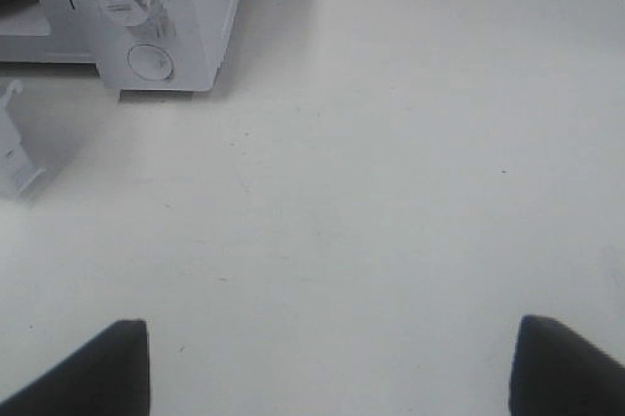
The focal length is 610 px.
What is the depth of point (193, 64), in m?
0.502
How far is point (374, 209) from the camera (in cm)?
45.9
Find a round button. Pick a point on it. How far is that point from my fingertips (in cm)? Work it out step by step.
Where the fingertips would meet: pixel (331, 362), depth ≈ 12.0 cm
Round button: pixel (151, 62), depth ≈ 50.1 cm
Forward = object depth - fingertip depth = 50.1 - 12.0 = 38.1 cm
Right of the fingertips ≈ -14.5 cm
Down from the fingertips ≈ -14.5 cm
Distance = √(forward² + right² + down²) = √(38.1² + (-14.5)² + (-14.5)²) = 43.3 cm
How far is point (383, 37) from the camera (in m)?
0.601
